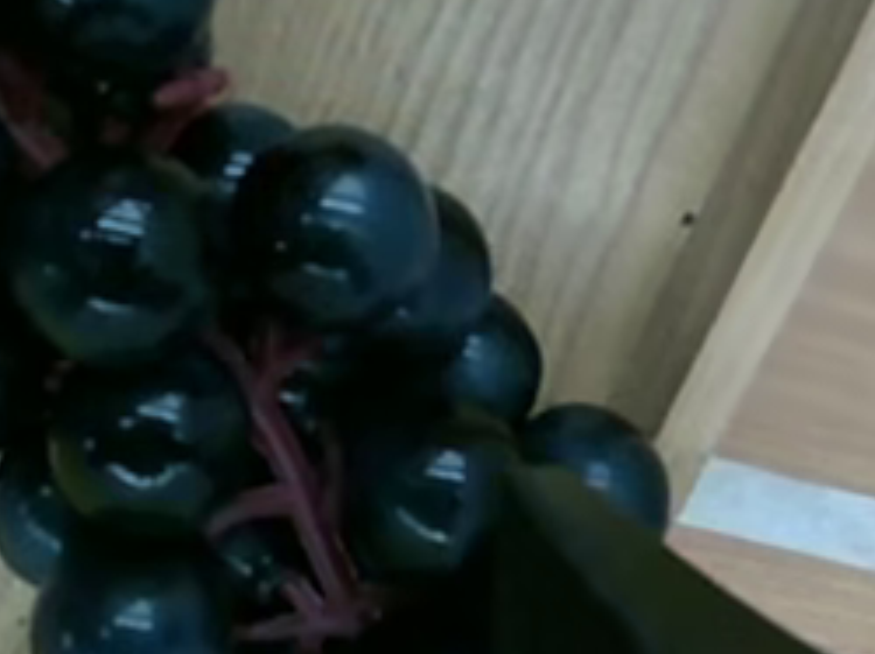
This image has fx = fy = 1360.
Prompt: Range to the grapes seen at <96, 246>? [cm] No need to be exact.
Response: 12 cm

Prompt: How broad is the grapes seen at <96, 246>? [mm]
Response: 19 mm

